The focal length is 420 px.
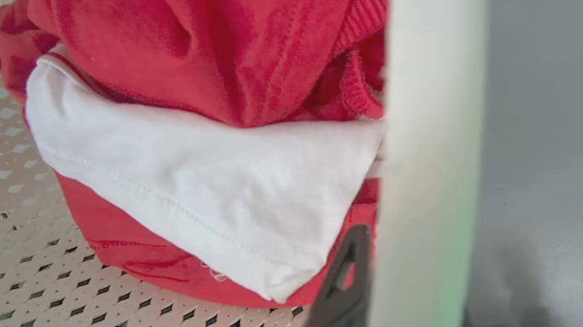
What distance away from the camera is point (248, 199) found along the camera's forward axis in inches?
6.85

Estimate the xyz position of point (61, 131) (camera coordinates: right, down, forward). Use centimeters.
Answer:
(-9.0, -1.2, 18.9)

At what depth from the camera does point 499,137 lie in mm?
369

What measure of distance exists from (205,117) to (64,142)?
59 mm

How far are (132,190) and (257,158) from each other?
0.05 m

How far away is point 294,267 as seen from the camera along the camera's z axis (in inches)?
6.74

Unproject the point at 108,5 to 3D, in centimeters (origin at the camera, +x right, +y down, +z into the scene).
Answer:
(-6.6, -5.8, 17.6)

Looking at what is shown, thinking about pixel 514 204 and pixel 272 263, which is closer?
pixel 272 263

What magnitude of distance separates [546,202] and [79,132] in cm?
36.4

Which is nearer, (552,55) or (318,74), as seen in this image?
(318,74)

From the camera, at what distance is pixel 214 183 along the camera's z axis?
17.6 centimetres

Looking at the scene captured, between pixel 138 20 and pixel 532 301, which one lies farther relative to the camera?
pixel 532 301

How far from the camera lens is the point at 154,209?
0.18 m

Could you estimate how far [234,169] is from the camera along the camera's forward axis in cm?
17.5

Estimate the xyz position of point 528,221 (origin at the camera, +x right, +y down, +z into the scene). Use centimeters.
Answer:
(22.4, 5.3, 36.4)

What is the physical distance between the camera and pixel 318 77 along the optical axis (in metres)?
0.18

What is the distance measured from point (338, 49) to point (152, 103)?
0.255 feet

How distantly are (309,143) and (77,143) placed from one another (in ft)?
0.30

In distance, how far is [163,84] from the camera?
17.3 centimetres

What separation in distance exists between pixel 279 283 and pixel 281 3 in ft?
0.36

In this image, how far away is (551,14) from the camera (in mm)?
342
